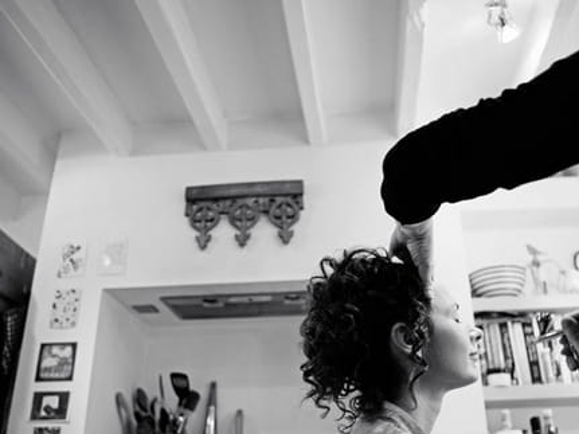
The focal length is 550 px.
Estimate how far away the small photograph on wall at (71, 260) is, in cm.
274.0
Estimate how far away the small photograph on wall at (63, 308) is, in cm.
264.6
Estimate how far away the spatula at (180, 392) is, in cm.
274.8
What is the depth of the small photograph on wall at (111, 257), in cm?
273.2
